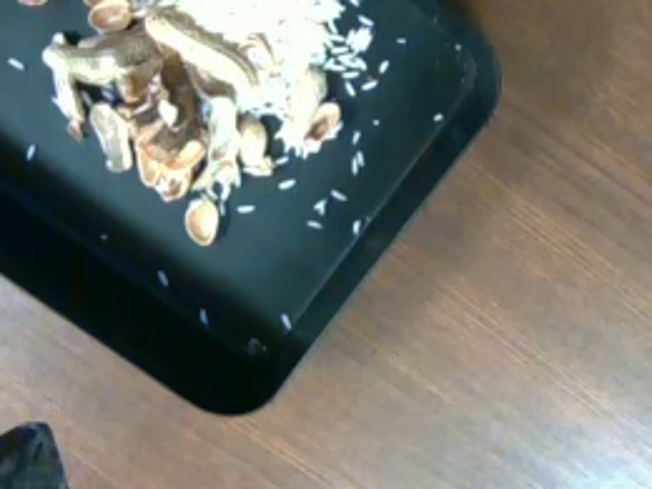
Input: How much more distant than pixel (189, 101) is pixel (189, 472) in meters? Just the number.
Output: 0.06
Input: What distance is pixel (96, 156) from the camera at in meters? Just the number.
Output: 0.36
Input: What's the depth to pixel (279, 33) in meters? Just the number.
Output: 0.33
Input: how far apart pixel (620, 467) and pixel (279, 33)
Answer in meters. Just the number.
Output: 0.24
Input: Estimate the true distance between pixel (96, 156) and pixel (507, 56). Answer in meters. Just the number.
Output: 0.18
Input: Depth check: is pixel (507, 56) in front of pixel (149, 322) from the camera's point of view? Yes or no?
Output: Yes
